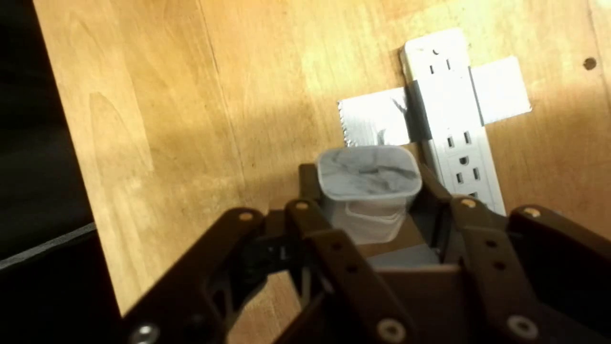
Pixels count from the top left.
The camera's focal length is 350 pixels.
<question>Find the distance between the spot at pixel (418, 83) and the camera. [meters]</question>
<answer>0.279 meters.</answer>
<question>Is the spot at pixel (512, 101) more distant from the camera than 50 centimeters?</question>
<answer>No.</answer>
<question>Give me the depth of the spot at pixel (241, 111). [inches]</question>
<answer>12.6 inches.</answer>
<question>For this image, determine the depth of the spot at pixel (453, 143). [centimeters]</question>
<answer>27.4 centimeters.</answer>
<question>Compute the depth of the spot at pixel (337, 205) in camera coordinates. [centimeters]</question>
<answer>14.5 centimeters.</answer>
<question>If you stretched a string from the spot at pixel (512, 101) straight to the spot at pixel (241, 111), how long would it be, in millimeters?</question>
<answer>237 millimeters.</answer>
